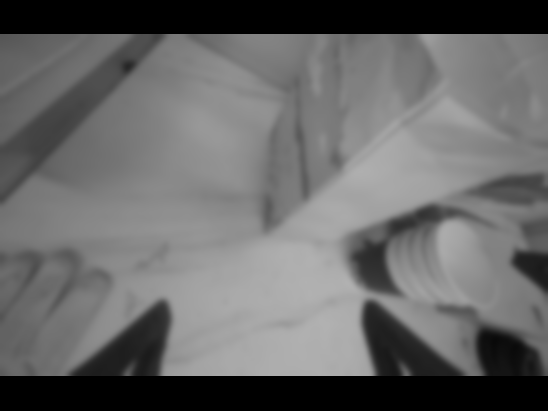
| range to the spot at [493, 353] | 35.6 cm |
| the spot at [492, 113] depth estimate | 9.5 cm |
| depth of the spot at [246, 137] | 37.6 cm |
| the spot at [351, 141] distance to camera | 13.9 cm |
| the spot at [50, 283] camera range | 20.4 cm |
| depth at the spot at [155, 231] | 26.7 cm |
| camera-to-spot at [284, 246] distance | 32.2 cm |
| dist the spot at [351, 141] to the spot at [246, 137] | 26.9 cm |
